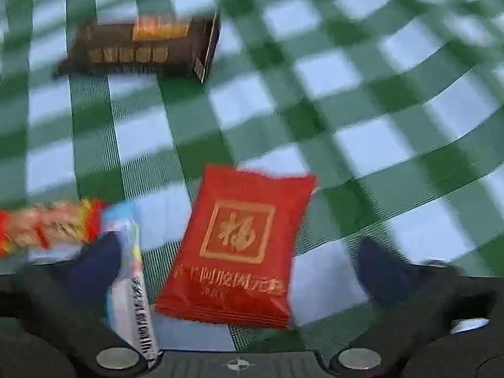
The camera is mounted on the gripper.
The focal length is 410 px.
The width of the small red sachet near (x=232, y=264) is 0.048 m.
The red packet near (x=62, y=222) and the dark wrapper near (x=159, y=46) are 0.127 m apart.
